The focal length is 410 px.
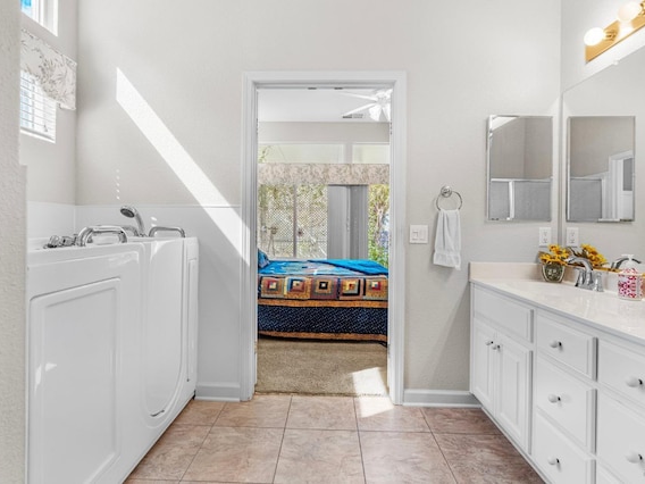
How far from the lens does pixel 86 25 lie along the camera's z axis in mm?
2589

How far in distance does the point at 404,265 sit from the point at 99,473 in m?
1.83

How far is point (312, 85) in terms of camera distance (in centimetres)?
257

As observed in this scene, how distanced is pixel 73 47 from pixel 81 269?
1.96 metres

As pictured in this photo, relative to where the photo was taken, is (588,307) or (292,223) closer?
(588,307)

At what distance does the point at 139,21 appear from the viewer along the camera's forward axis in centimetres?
257

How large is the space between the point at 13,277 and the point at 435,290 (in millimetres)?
2327

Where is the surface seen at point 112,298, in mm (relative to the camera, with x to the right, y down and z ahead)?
(-782, 210, 1535)

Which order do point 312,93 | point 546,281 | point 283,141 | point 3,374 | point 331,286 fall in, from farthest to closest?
1. point 283,141
2. point 312,93
3. point 331,286
4. point 546,281
5. point 3,374

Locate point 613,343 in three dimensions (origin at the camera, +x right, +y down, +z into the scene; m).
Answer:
(0.92, 0.32, 1.30)

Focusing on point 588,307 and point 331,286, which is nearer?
point 588,307

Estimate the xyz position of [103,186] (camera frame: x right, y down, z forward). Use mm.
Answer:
(-1396, -351, 2625)

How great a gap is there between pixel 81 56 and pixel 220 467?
2545 millimetres

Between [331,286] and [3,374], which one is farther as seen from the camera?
[331,286]

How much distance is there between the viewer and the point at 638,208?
6.24 ft

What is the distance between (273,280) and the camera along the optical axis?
12.9 ft

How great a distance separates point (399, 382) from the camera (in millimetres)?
2548

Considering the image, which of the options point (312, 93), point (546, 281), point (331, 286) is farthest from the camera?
point (312, 93)

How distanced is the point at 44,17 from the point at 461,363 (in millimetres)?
3233

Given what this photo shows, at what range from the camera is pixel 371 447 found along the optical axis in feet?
6.78

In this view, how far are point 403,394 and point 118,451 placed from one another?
1618mm

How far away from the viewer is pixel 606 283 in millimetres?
2128

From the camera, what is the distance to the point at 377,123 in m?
6.20
